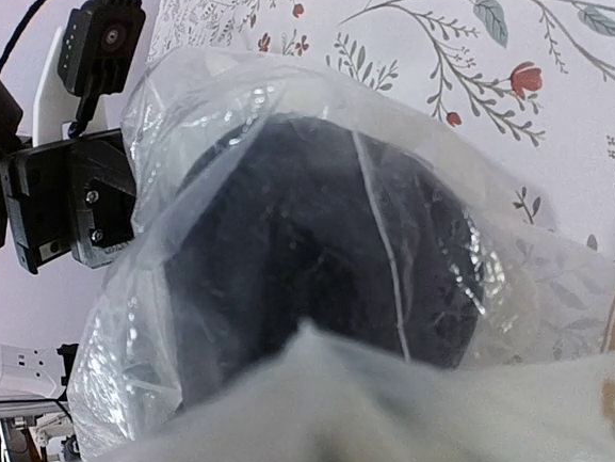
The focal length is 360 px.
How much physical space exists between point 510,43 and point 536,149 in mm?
38

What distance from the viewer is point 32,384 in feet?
1.15

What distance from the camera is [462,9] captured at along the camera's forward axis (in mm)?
109

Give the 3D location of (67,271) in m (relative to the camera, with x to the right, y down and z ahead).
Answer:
(-0.456, 0.079, 0.586)

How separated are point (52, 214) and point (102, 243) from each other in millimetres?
32

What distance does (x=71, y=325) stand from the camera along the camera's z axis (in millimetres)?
625

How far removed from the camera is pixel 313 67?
0.544 ft

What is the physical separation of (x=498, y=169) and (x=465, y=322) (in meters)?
0.05

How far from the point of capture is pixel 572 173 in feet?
0.28

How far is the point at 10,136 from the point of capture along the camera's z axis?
174 millimetres

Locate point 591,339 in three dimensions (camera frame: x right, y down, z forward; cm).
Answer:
(8.3, 3.2, 8.1)

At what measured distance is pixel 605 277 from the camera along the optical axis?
0.08 meters

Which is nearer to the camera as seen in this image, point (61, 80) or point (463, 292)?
point (463, 292)

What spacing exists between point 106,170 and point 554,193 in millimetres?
178

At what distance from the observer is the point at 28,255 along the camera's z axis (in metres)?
0.15

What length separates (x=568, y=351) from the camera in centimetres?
8.6

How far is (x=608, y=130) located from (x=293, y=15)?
17.9 centimetres

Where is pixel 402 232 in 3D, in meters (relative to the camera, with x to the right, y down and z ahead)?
(0.030, 0.000, 0.114)

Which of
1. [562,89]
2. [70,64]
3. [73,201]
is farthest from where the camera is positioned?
[73,201]

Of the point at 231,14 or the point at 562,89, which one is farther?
the point at 231,14

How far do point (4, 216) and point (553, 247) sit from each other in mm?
329

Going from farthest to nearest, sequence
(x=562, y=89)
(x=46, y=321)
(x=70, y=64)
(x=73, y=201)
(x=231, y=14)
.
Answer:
(x=46, y=321), (x=231, y=14), (x=73, y=201), (x=70, y=64), (x=562, y=89)
